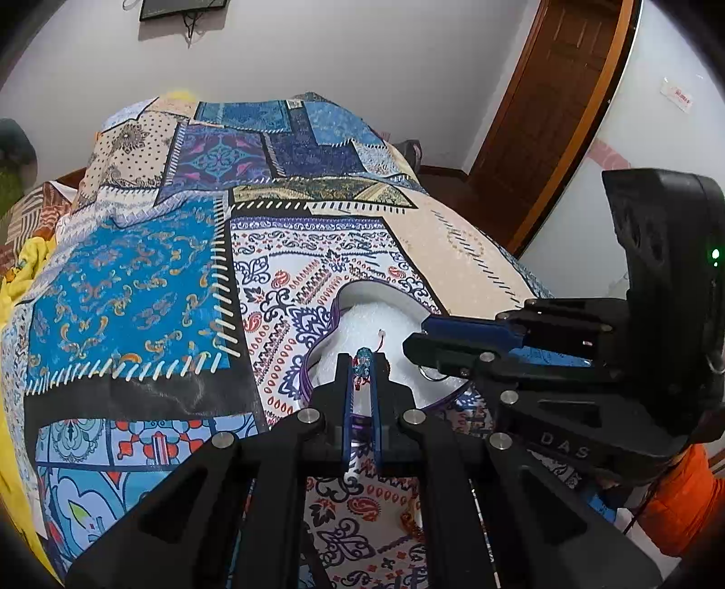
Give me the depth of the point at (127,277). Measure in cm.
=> 17.1 centimetres.
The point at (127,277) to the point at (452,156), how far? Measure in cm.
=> 229.1 centimetres.
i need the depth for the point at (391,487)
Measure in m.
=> 0.127 metres.
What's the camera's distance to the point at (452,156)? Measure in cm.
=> 197.0 centimetres.
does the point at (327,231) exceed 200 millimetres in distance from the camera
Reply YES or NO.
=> YES.
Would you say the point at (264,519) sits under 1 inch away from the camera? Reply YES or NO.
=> NO.
